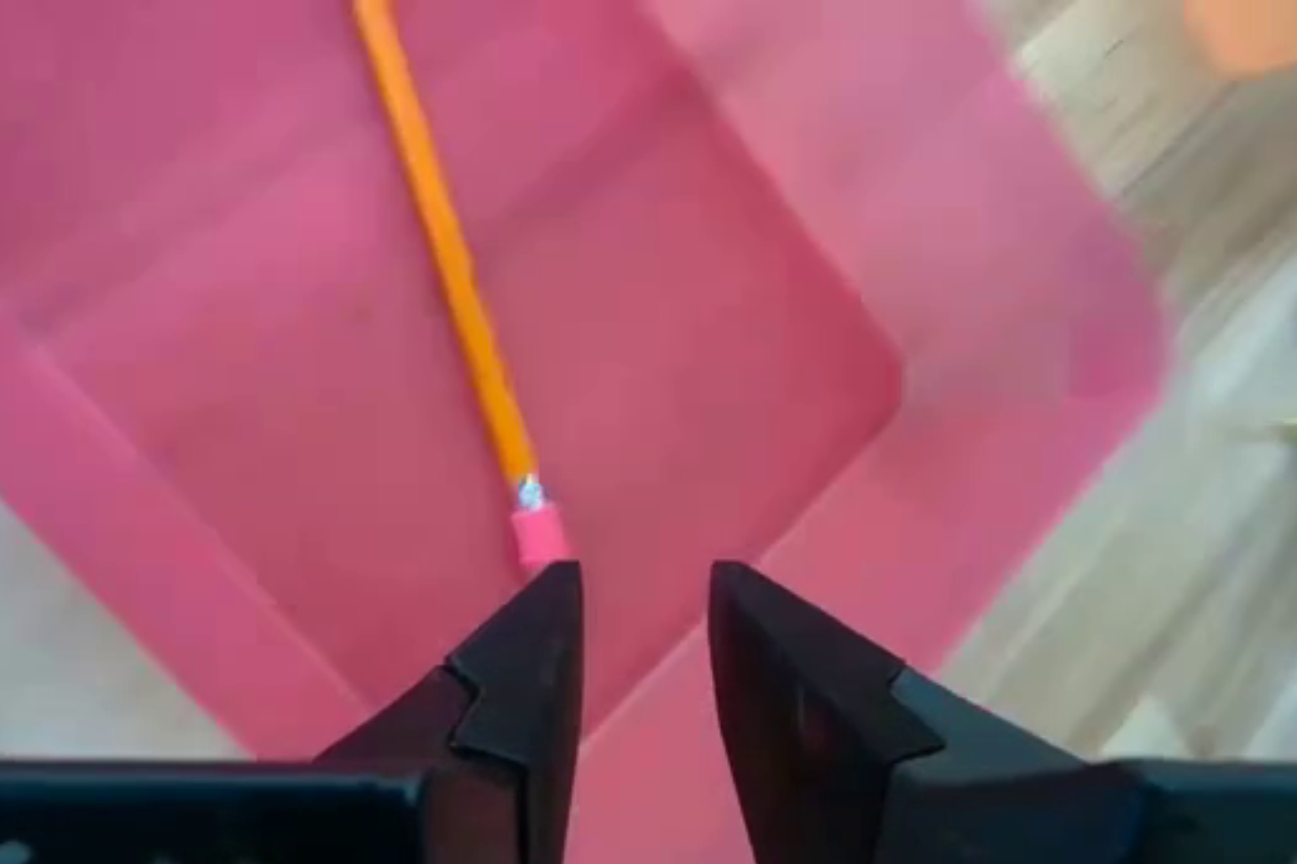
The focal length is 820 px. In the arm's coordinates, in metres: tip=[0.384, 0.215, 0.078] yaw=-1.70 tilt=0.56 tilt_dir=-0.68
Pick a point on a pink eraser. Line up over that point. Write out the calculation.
Pink eraser: at (537, 525)
Going straight down, the gripper lands at: (512, 586)
Offset right in the picture: about 0.004 m
Offset up in the picture: about 0.014 m
Picture right, in the arm's axes = (cos(yaw), sin(yaw)) = (cos(-1.70), sin(-1.70)) = (-0.129, -0.992)
Picture up, in the arm's axes = (-sin(yaw), cos(yaw)) = (0.992, -0.129)
Move = offset right * picture right + offset up * picture up = 0.004 * (-0.129, -0.992) + 0.014 * (0.992, -0.129) = (0.013, -0.006) m
Target = tip + move = (0.384, 0.215) + (0.013, -0.006) = (0.397, 0.209) m
Length of the move = sqrt(0.013^2 + (-0.006)^2) = 0.014 m
Lined up to begin with (within 0.02 m)? 0.014 < 0.02, so yes
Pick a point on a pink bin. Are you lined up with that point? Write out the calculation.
Pink bin: at (817, 288)
Going straight down, the gripper lands at: (512, 586)
Offset right in the picture: about 0.084 m
Offset up in the picture: about 0.081 m
Picture right, in the arm's axes = (cos(yaw), sin(yaw)) = (cos(-1.70), sin(-1.70)) = (-0.129, -0.992)
Picture up, in the arm's axes = (-sin(yaw), cos(yaw)) = (0.992, -0.129)
Move = offset right * picture right + offset up * picture up = 0.084 * (-0.129, -0.992) + 0.081 * (0.992, -0.129) = (0.070, -0.094) m
Target = tip + move = (0.384, 0.215) + (0.070, -0.094) = (0.454, 0.121) m
Length of the move = sqrt(0.070^2 + (-0.094)^2) = 0.117 m
Lined up (within 0.02 m)? 0.117 >= 0.02, so no
